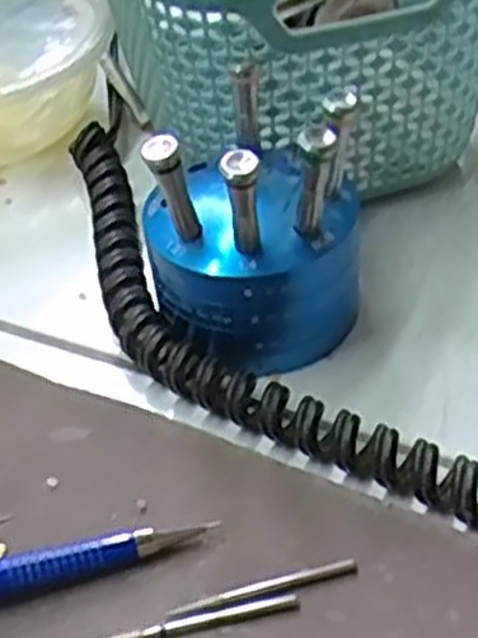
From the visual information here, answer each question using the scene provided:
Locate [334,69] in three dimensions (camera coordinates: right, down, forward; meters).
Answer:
(0.027, -0.071, 0.272)

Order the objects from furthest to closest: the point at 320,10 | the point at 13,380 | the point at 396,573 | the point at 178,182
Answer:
1. the point at 320,10
2. the point at 13,380
3. the point at 178,182
4. the point at 396,573

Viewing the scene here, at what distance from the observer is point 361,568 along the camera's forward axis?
21.3cm

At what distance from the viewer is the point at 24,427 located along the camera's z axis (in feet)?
0.833

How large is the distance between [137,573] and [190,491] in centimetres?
2.4

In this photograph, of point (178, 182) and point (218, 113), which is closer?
point (178, 182)

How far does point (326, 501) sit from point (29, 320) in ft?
0.378

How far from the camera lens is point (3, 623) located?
21.1 cm

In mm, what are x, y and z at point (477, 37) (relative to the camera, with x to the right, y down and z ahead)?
(71, -83, 283)

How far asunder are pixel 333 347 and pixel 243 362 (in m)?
0.026

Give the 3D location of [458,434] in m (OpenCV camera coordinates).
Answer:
(0.056, 0.029, 0.244)

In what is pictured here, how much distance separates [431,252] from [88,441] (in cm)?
12.3

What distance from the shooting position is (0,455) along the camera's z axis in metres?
0.248

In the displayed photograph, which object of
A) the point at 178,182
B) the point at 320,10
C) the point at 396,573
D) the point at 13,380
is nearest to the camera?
the point at 396,573

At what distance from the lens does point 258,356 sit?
0.855 feet

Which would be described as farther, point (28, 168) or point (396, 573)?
point (28, 168)

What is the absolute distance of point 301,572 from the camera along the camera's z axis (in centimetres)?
21.3

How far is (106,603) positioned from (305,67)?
0.499 ft

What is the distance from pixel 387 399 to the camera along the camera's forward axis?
255 mm

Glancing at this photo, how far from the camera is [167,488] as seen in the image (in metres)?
0.233

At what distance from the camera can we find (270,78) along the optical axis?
0.269 meters

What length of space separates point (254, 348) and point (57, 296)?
0.074 meters

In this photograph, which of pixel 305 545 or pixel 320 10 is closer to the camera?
pixel 305 545
